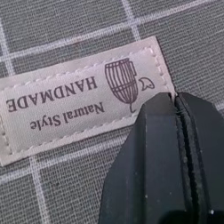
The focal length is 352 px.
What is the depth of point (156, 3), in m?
0.113
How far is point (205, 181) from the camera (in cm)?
6.4
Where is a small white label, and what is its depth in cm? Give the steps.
Location: (76, 99)
Endpoints: (68, 61), (90, 136)
Size in the image = √((90 - 68)² + (136 - 61)²) = 78 px
Real size ≈ 2.5 cm
Distance from the camera = focal length × real size / size in the image = 352 × 2.5 / 78 = 11.3 cm
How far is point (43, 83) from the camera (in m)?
0.107
